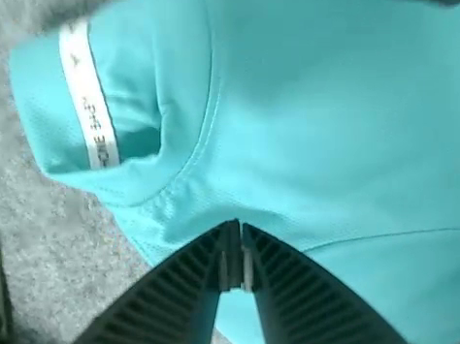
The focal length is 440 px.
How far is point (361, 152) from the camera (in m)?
0.162
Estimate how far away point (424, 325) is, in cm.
18.9
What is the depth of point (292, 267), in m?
0.108
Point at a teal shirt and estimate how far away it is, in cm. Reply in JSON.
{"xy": [365, 99], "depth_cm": 15.7}
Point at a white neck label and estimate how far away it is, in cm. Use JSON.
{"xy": [88, 95], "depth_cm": 15.5}
